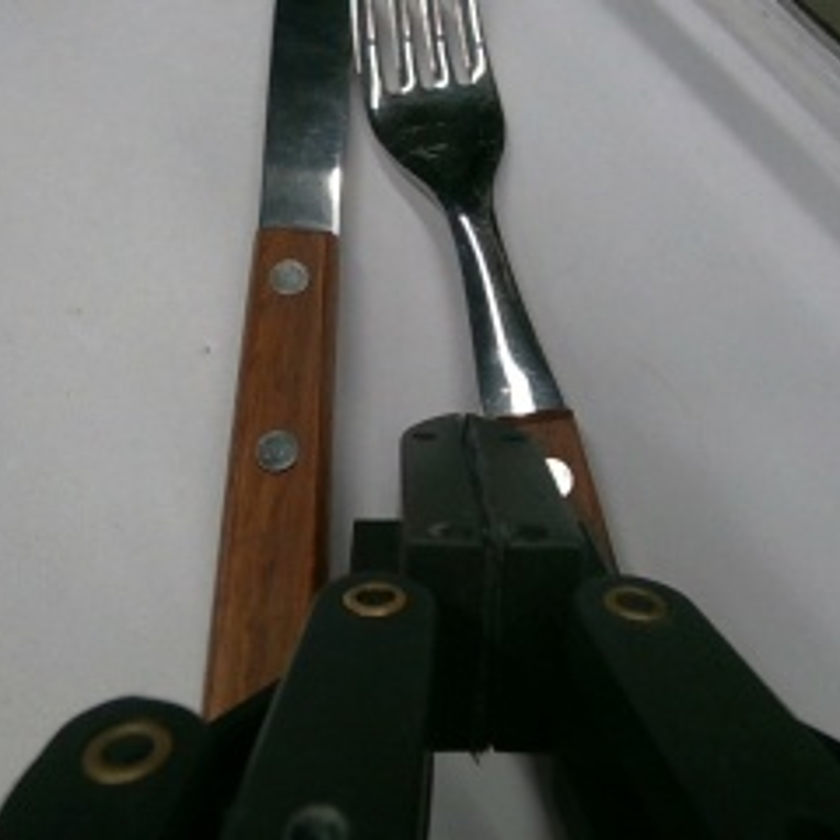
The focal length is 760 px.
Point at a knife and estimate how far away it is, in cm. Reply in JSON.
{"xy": [274, 523], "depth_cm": 9.1}
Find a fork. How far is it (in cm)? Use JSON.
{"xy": [432, 106], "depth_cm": 13.4}
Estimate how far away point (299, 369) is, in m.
0.11
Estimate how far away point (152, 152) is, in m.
0.13
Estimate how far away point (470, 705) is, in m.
0.07
